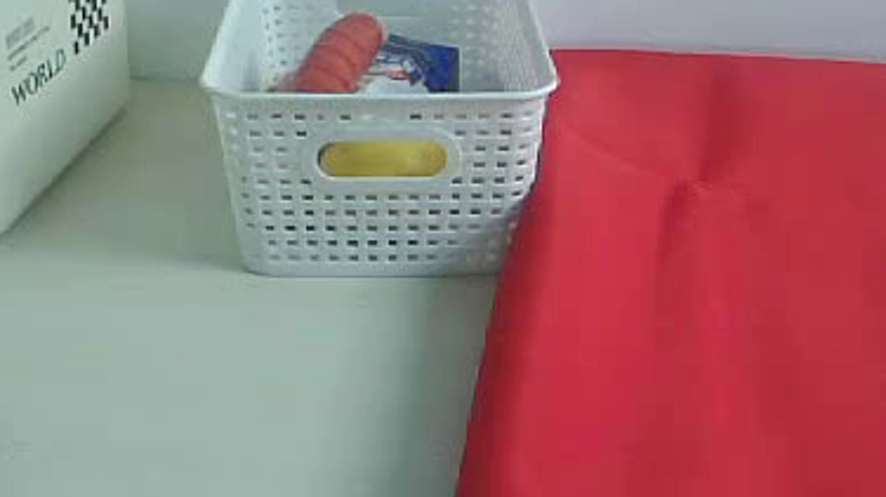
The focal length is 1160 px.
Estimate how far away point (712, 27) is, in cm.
64.9
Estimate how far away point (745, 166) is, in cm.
57.4
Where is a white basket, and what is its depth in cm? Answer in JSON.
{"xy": [309, 222], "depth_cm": 49.6}
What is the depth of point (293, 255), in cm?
50.6
